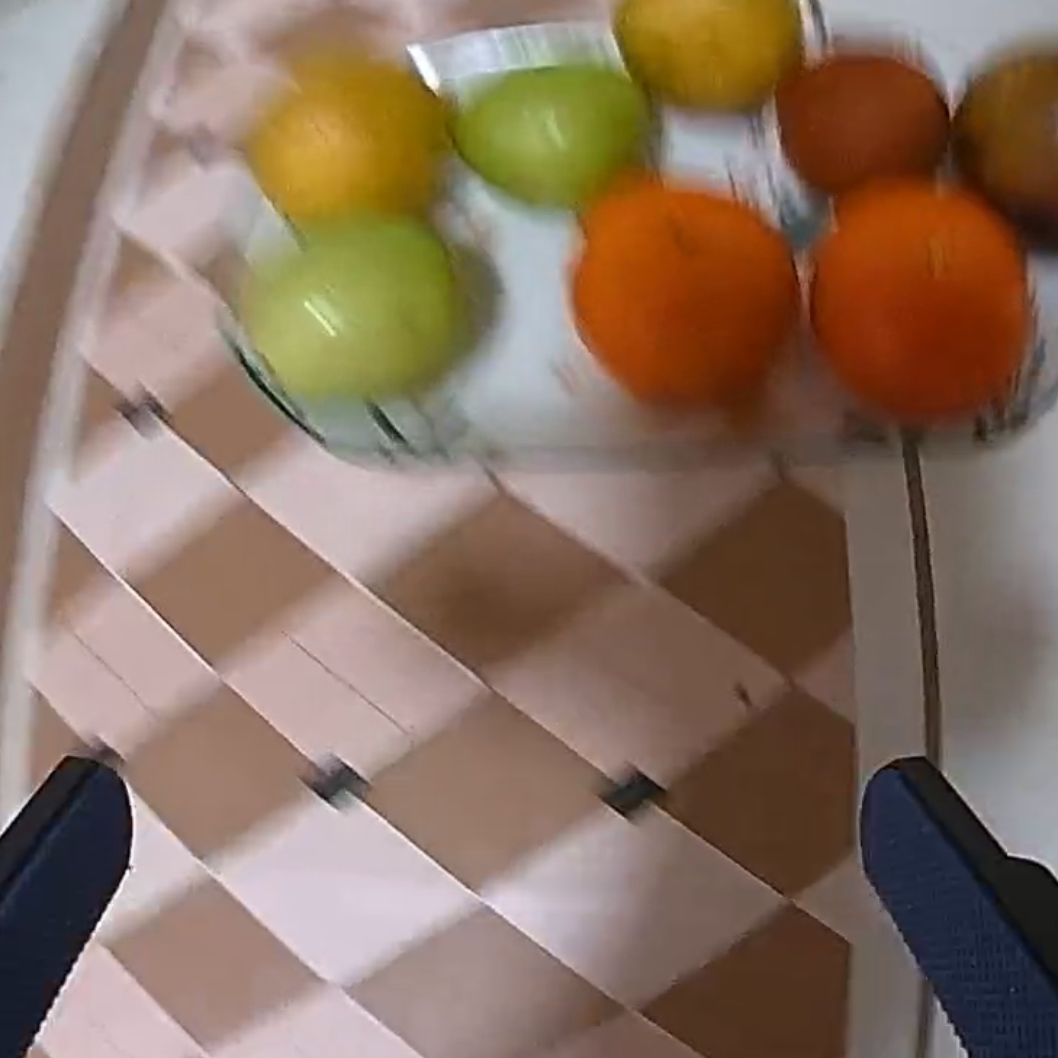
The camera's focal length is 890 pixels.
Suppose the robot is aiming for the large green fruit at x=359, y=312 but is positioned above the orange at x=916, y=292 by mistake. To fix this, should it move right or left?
left
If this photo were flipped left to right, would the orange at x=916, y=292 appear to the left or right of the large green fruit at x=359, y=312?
left
